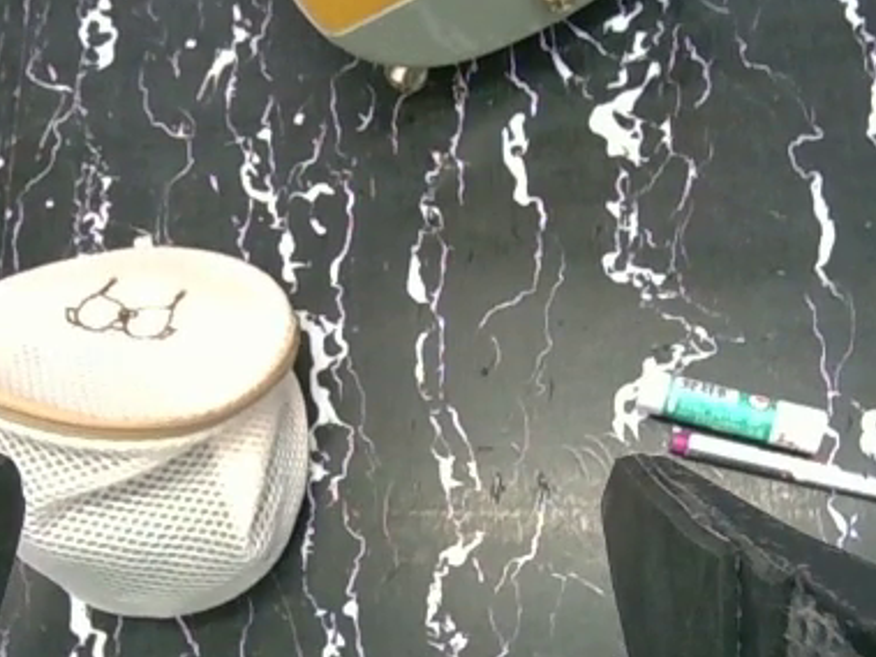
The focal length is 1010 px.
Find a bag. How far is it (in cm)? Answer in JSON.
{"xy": [125, 452], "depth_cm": 40.7}
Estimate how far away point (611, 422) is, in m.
0.473
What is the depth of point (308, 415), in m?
0.509
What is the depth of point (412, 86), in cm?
54.3
